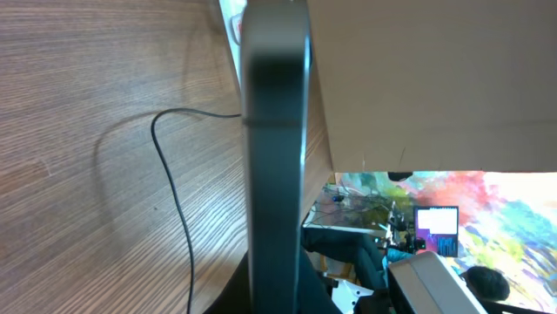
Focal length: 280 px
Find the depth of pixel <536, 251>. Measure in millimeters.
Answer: 2184 millimeters.
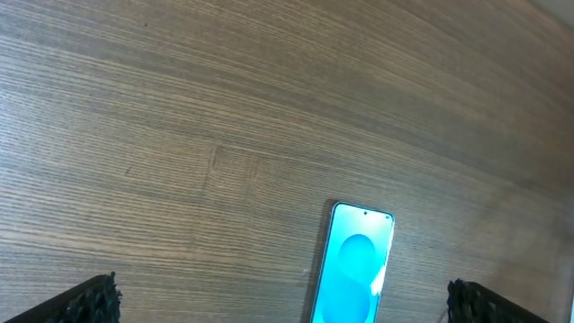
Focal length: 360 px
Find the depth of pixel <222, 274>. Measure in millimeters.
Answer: 293 millimeters.
